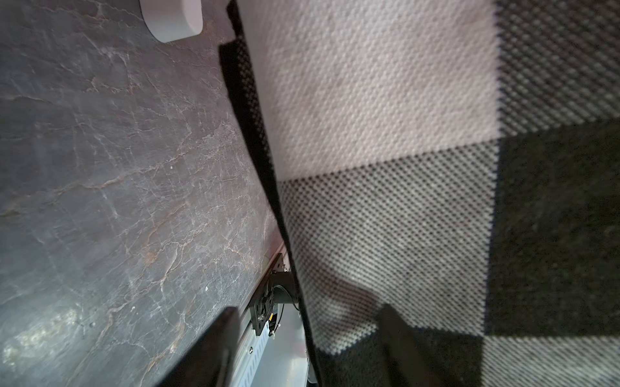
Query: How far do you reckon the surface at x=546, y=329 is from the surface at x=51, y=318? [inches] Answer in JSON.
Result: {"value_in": 9.8}
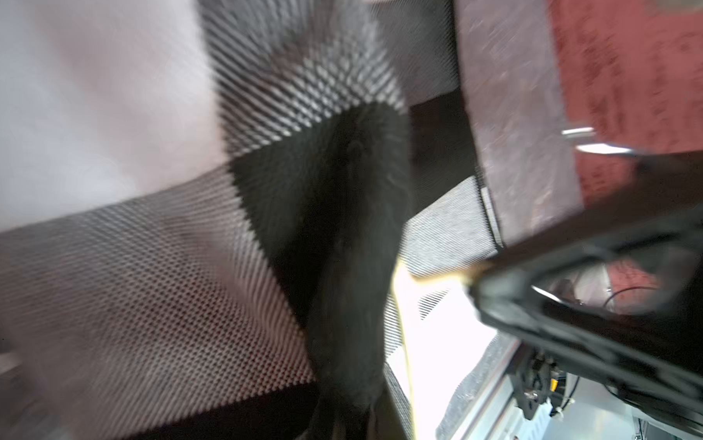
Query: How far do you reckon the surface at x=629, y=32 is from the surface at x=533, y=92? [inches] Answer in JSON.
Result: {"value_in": 8.1}
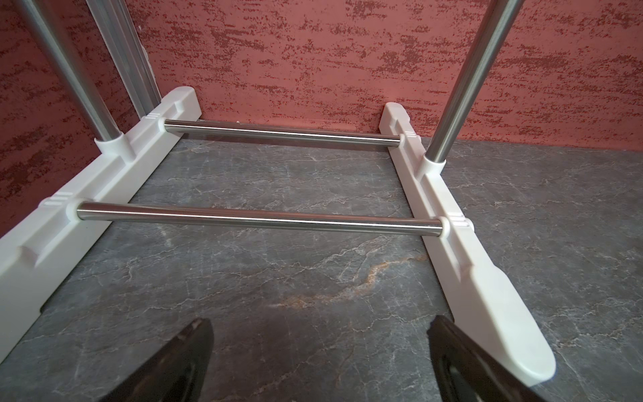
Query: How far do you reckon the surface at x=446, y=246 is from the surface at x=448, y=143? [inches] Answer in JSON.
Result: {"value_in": 4.1}
